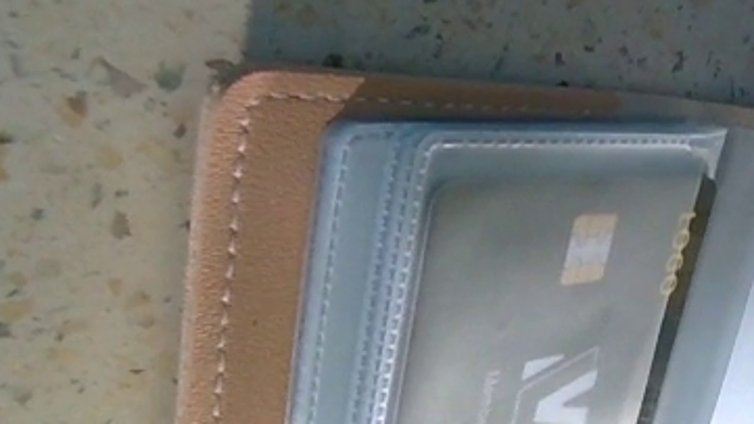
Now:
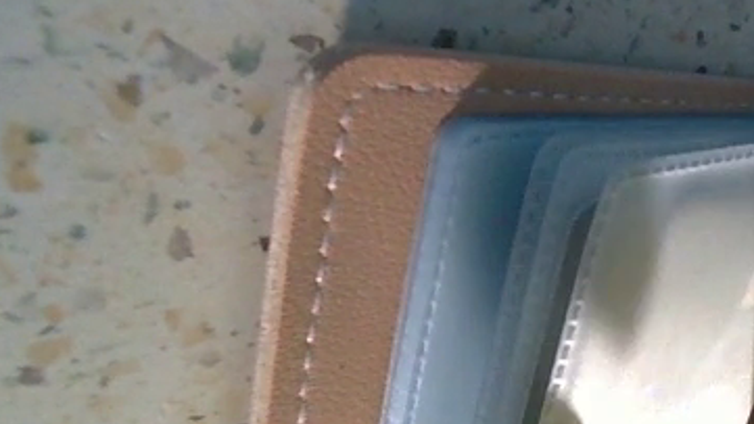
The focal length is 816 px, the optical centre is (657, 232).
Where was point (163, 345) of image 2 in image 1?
[108, 308]
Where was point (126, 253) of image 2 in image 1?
[76, 231]
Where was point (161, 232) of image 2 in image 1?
[105, 215]
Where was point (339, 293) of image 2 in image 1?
[249, 262]
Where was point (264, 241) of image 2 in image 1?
[187, 222]
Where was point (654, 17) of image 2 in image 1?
[515, 41]
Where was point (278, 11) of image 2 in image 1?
[195, 41]
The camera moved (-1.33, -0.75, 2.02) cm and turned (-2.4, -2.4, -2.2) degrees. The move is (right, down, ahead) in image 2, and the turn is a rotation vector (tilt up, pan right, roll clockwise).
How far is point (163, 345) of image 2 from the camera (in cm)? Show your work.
In image 1: (108, 308)
Lens distortion: too large to triangulate
Depth ≈ 6.9 cm
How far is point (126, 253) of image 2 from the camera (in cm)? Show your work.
In image 1: (76, 231)
Lens distortion: too large to triangulate
Depth ≈ 6.4 cm
